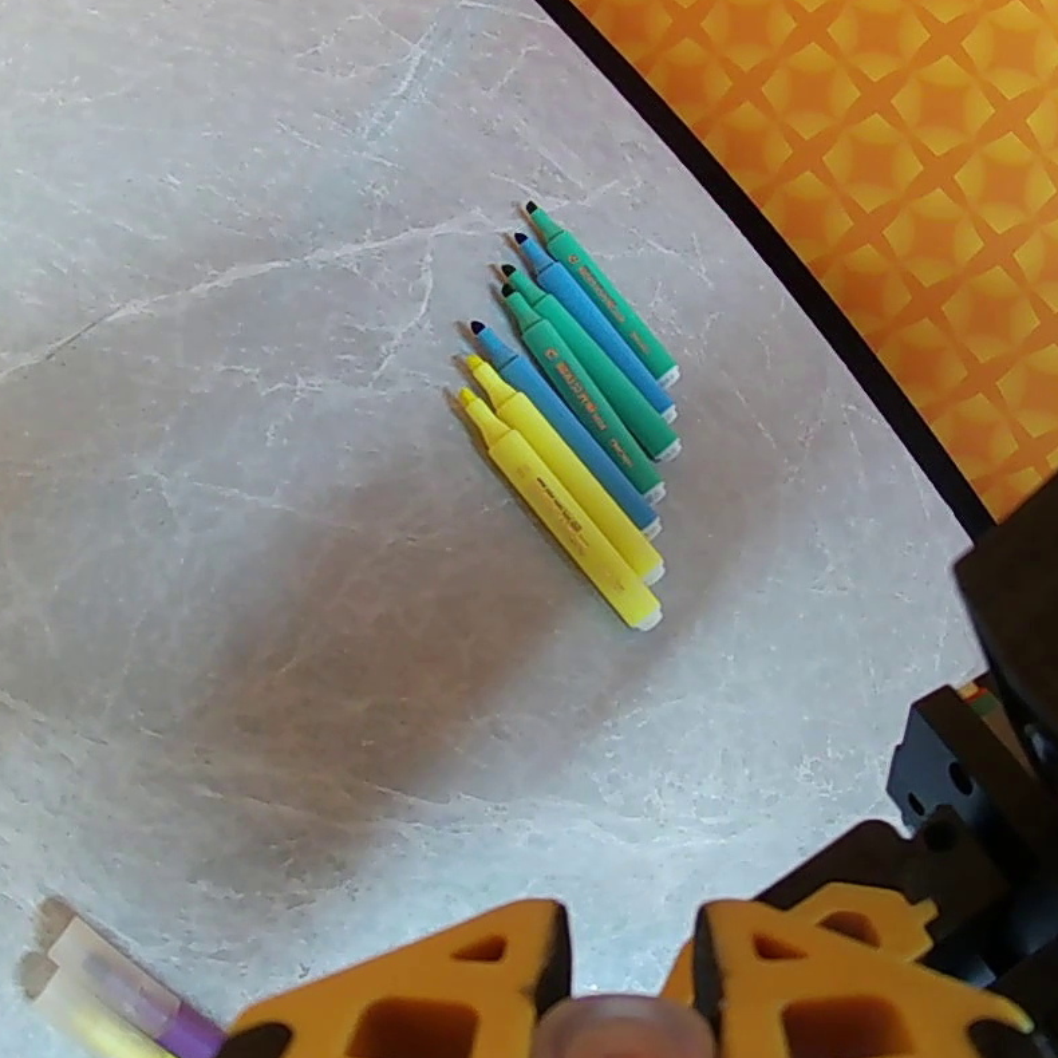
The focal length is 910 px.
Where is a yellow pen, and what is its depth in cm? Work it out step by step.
Location: (537, 485)
Edges: (459, 392), (654, 626)
Span in the image = sqrt((654 - 459)^2 + (626 - 392)^2) = 305 px
Actual span ≈ 12.5 cm
Distance = focal length * actual span / span in the image = 910 * 12.5 / 305 = 37.3 cm
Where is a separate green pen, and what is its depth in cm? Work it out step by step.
Location: (639, 414)
Edges: (513, 266), (673, 457)
Span in the image = sqrt((673 - 513)^2 + (457 - 266)^2) = 249 px
Actual span ≈ 11.9 cm
Distance = focal length * actual span / span in the image = 910 * 11.9 / 249 = 43.5 cm
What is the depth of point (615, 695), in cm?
34.7
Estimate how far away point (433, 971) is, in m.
0.070
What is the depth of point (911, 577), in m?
0.553
